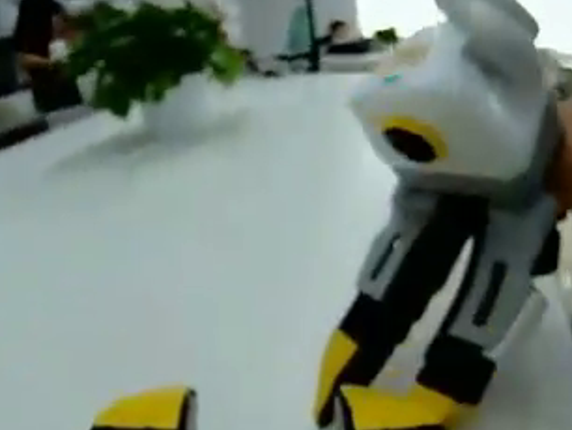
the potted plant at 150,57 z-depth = 64.8 cm
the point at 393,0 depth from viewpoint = 436.1 cm
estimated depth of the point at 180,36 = 64.0 cm
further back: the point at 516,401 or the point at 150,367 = the point at 150,367
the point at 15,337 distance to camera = 23.9 cm
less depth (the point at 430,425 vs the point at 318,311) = the point at 430,425
